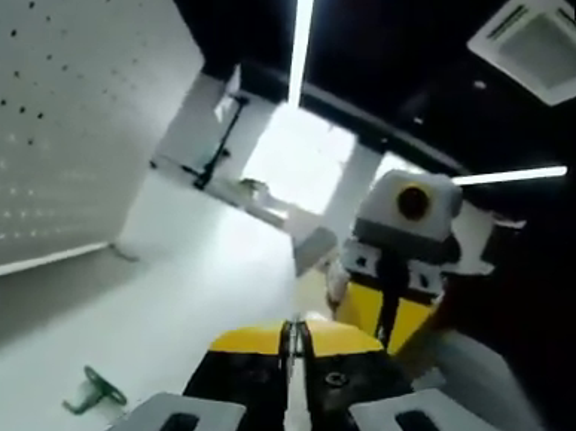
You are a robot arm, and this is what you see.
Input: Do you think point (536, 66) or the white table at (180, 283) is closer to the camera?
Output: white table at (180, 283)
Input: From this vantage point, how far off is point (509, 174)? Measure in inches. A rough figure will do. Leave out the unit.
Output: 141
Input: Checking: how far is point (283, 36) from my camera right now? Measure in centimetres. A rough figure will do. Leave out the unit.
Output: 337
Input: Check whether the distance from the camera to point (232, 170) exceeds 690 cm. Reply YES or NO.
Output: NO
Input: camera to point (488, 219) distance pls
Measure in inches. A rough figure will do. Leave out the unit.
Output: 206
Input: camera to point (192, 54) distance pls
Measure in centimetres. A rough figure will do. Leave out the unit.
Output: 44
